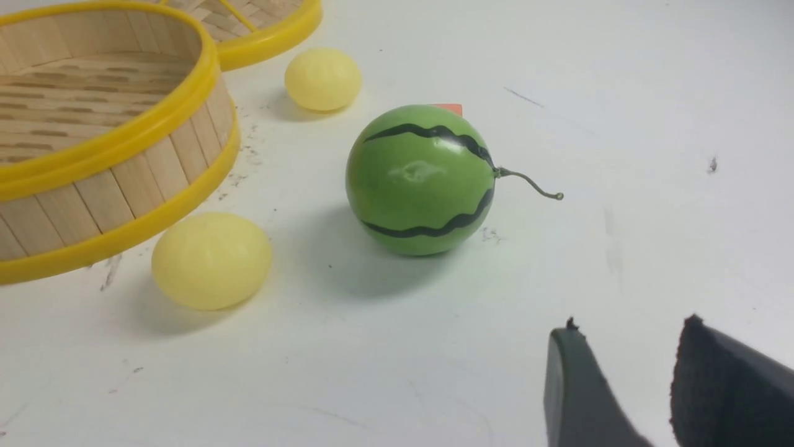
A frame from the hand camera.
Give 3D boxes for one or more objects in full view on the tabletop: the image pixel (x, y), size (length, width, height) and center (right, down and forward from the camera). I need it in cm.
1. yellow ball: [208, 261], [5.2, 3.6, 3.9], [-8.7, 2.3, 27.4] cm

